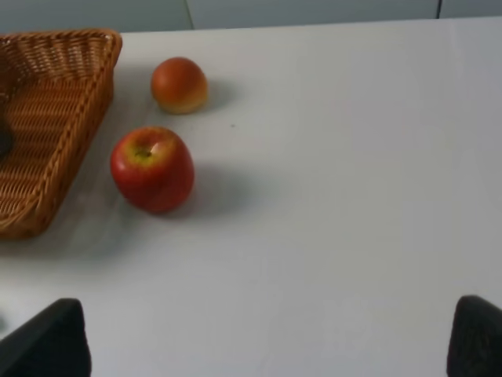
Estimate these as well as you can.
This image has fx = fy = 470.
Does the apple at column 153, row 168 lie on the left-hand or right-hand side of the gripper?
left
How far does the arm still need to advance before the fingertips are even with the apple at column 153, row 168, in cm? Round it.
31 centimeters
